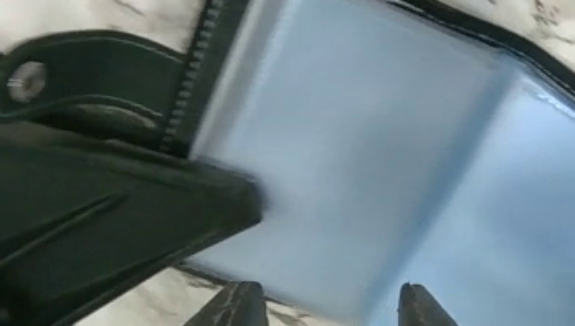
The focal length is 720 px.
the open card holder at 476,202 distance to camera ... 184 mm
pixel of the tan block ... tan block not visible
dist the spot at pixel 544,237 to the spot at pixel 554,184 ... 14 mm
